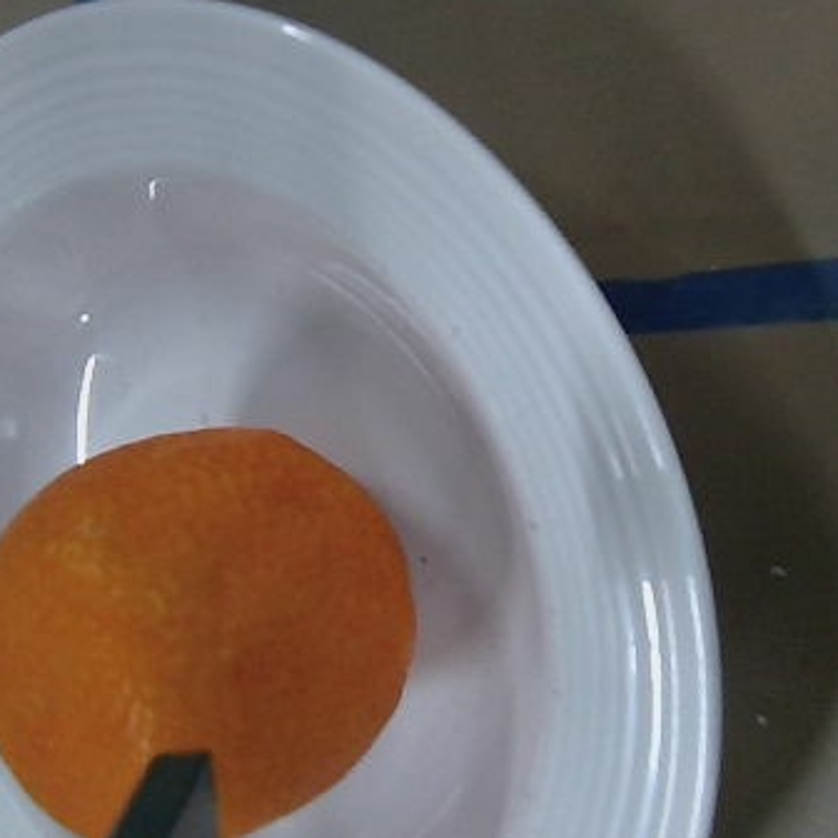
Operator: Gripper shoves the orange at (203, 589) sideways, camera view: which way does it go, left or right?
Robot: left
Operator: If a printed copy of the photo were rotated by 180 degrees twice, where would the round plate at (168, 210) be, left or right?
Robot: left
